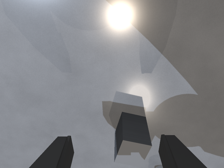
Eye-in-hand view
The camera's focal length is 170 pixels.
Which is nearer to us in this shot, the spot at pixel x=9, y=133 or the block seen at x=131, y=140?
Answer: the block seen at x=131, y=140
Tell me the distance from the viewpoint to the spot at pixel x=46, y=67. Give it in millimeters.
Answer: roughly 151 millimeters
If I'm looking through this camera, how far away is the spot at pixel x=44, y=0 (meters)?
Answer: roughly 0.124 meters
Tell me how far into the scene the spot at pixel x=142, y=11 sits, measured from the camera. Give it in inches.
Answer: roughly 4.9 inches
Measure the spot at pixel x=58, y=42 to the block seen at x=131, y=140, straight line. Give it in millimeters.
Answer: roughly 104 millimeters
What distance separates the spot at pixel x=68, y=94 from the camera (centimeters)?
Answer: roughly 16.4 centimeters
